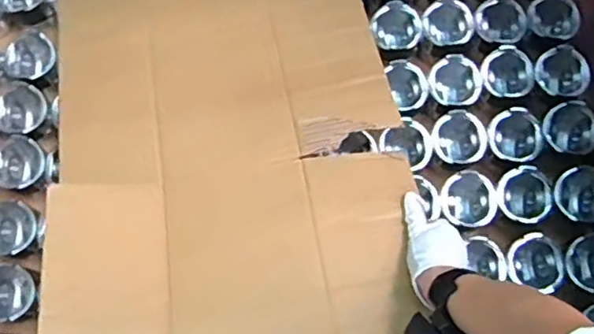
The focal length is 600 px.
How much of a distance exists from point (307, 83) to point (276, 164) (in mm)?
129

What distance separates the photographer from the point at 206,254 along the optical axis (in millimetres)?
753

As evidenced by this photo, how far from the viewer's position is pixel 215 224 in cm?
77.4

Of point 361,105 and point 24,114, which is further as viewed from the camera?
point 24,114

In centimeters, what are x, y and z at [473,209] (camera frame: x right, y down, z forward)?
(26.7, 6.4, 90.6)

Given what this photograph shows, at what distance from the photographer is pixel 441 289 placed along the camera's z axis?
0.611m

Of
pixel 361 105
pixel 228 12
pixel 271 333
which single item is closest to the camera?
pixel 271 333

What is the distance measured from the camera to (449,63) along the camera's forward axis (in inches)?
37.08

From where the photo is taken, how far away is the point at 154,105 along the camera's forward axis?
869 mm

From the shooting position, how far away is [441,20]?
97.5 centimetres

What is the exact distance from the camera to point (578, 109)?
0.900m

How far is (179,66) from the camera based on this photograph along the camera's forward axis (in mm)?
889

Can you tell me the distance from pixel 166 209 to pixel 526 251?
1.746 feet

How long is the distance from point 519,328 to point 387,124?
14.97 inches

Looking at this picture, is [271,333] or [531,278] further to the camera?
[531,278]

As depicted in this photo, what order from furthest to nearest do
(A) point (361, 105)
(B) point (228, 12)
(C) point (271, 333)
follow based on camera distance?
(B) point (228, 12) > (A) point (361, 105) > (C) point (271, 333)

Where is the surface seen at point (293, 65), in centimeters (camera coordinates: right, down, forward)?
(-0.5, -14.5, 85.8)

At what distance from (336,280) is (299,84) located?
0.287 m

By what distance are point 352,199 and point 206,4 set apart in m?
0.392

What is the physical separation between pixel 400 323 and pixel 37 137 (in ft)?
2.117

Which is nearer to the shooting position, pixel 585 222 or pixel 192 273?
pixel 192 273

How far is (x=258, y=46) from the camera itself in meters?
0.877

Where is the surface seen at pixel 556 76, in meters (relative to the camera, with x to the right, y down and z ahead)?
(0.406, -0.141, 0.941)
